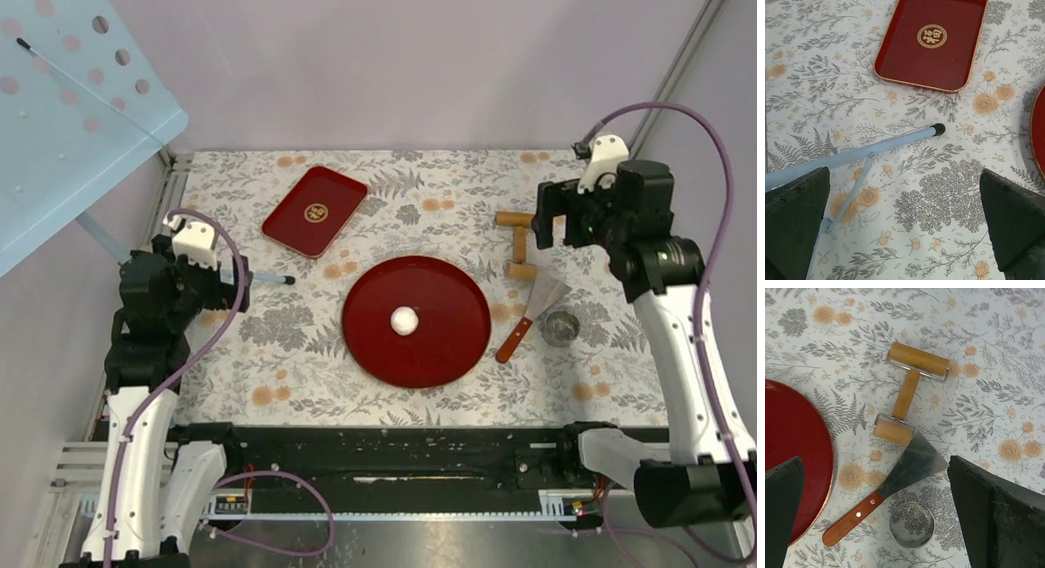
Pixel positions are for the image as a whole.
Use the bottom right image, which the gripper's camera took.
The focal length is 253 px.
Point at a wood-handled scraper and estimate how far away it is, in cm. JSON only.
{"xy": [884, 489], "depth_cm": 42.3}
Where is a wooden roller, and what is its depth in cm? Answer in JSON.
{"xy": [908, 393], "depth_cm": 43.0}
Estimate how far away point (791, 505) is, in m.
0.13
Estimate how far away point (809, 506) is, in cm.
41.8
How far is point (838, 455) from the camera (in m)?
0.44
